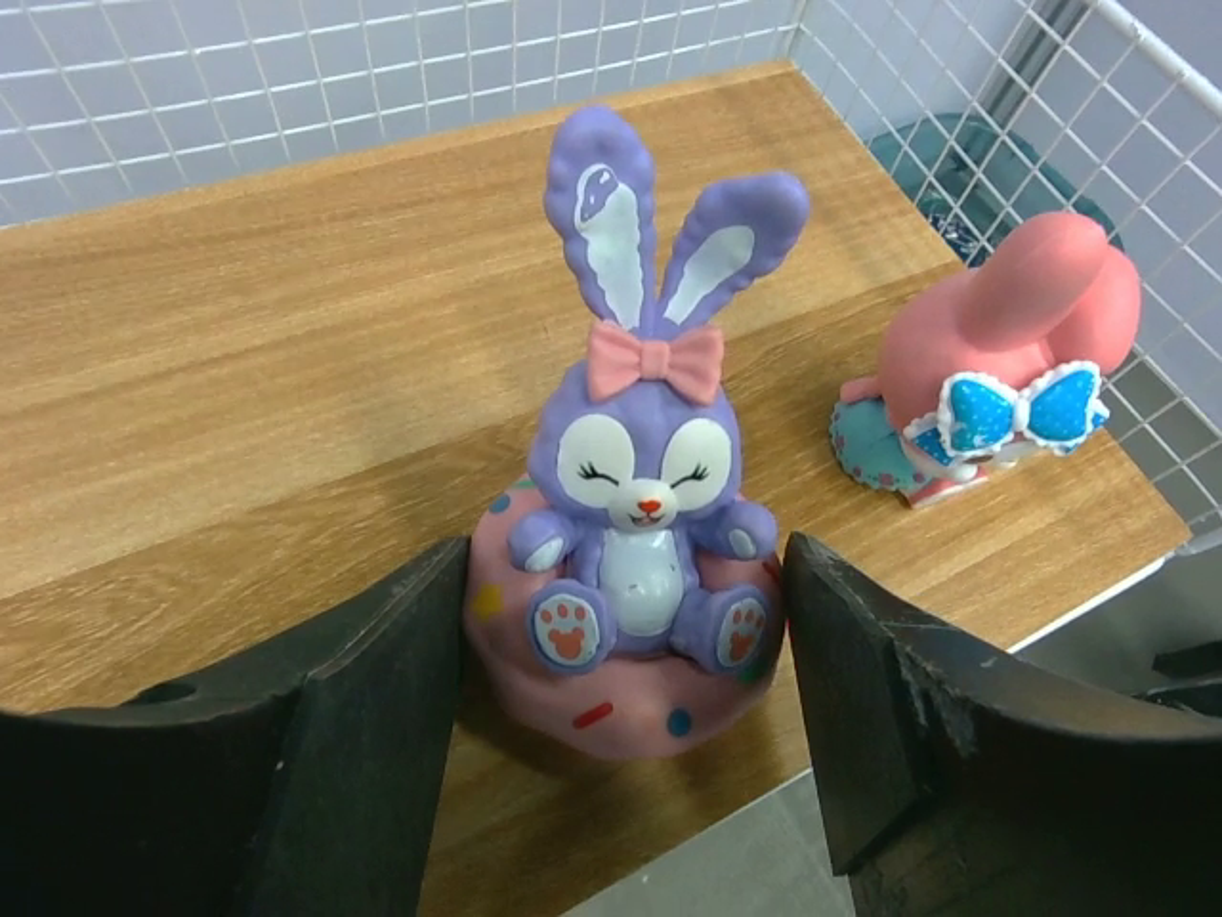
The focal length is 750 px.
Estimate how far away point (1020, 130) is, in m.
0.858
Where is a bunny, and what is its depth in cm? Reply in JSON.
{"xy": [634, 463], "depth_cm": 12.0}
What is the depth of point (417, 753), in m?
0.113
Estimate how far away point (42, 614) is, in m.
0.139
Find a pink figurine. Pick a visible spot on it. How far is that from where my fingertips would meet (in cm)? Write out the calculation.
Where the fingertips would meet: at (625, 556), depth ≈ 14.9 cm
Pink figurine: at (995, 362), depth ≈ 13.1 cm
Forward = object depth - fingertip depth = 13.1 - 14.9 = -1.8 cm
Right of the fingertips ≈ 6.5 cm
Down from the fingertips ≈ -3.6 cm
Straight-line distance = √(forward² + right² + down²) = √((-1.8)² + 6.5² + (-3.6)²) = 7.6 cm
